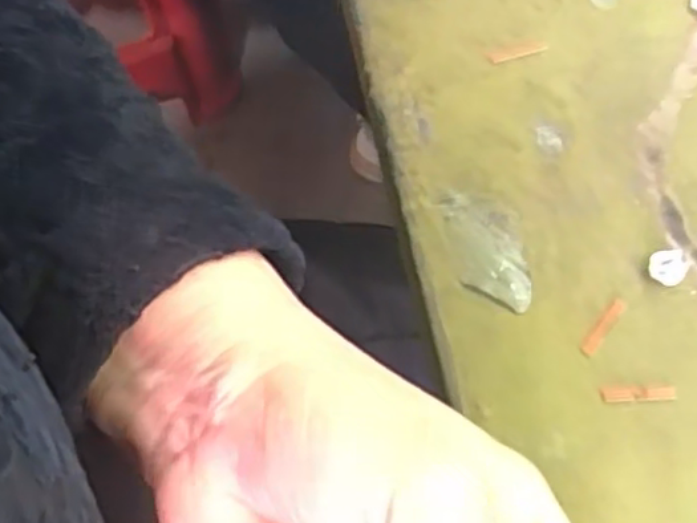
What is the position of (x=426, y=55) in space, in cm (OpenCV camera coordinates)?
(2.8, -7.4, 30.3)

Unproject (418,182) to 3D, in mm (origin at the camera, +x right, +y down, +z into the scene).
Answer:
(24, -27, 282)

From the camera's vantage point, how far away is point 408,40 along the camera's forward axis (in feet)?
1.001

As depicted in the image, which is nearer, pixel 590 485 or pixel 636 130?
pixel 590 485

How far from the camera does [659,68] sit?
303 millimetres

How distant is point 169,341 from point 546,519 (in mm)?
97

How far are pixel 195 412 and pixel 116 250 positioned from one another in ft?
0.145

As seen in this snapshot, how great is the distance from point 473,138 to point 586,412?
10.0 cm

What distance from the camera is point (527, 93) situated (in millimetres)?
298

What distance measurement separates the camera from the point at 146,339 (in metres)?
0.206

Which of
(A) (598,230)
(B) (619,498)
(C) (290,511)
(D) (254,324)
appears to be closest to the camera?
(C) (290,511)

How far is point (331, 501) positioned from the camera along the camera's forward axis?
17.1 cm

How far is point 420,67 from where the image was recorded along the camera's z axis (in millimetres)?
301

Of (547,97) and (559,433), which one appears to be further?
(547,97)

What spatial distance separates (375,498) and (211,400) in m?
0.047

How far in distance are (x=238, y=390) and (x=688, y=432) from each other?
14.3cm

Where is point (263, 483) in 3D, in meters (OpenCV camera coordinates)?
(-0.018, 0.047, 0.180)

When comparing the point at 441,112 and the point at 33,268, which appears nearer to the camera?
the point at 33,268

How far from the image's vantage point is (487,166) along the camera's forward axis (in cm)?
28.7

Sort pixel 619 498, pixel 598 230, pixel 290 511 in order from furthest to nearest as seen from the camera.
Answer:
1. pixel 598 230
2. pixel 619 498
3. pixel 290 511

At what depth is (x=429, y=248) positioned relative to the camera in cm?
27.5

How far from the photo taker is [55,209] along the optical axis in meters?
0.216
